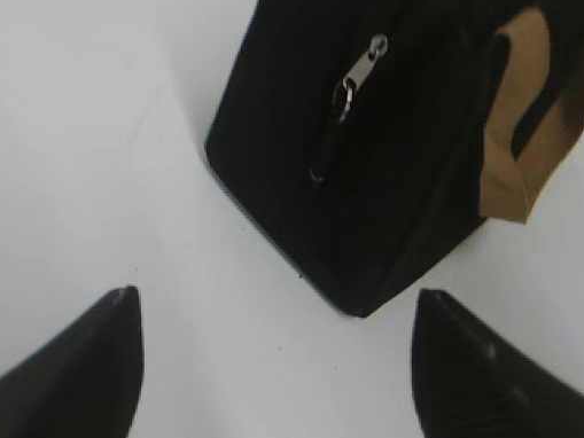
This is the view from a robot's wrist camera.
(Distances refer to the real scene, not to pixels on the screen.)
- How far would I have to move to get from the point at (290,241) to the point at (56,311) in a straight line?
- About 12.7 centimetres, straight-line.
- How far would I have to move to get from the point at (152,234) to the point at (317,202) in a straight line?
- About 10.6 centimetres, straight-line.
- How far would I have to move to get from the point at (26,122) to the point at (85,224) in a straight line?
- About 8.2 centimetres, straight-line.
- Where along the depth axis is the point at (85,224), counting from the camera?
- 31.5 centimetres or so.
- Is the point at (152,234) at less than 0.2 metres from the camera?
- nope
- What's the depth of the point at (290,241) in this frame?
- Maybe 31.1 centimetres.
